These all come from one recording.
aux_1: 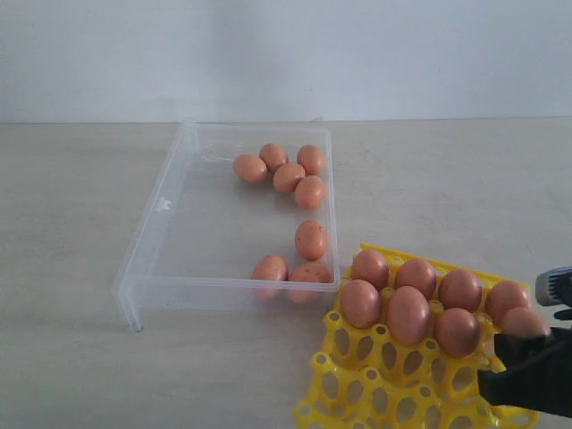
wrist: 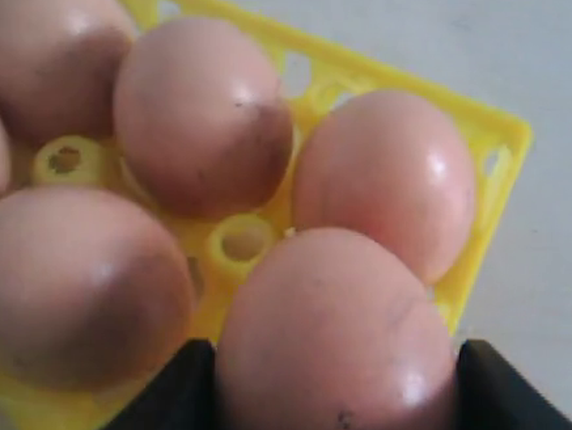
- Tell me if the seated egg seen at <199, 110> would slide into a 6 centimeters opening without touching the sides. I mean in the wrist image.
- Yes.
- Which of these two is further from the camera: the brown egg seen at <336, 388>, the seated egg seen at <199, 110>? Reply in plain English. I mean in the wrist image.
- The seated egg lies farther out.
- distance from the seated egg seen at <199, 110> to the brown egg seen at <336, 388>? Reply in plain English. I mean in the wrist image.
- Approximately 7.2 centimeters.
